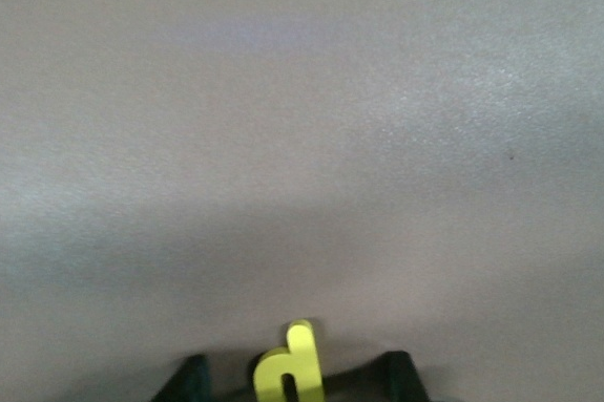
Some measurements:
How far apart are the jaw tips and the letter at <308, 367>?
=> 1 in
